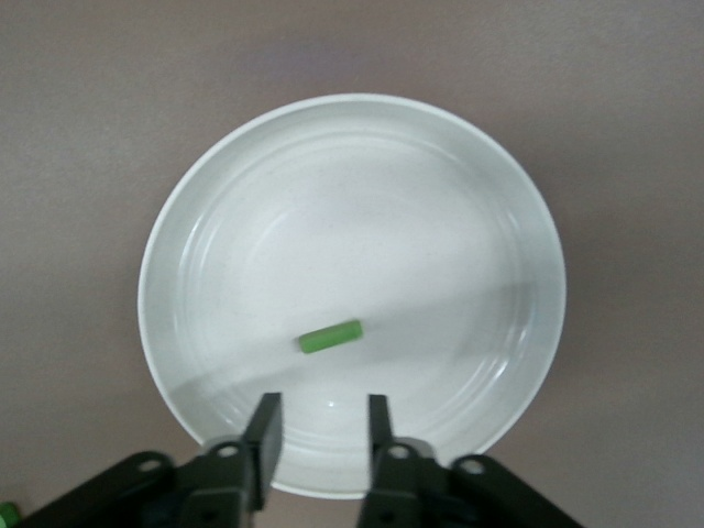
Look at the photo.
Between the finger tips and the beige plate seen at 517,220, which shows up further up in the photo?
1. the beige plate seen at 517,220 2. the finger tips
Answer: 1.
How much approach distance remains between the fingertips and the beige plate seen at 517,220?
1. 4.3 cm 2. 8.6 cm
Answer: 1.
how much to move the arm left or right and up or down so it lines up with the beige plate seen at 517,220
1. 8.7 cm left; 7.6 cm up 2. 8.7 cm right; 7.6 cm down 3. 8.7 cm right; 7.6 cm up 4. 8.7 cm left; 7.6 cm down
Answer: 3.
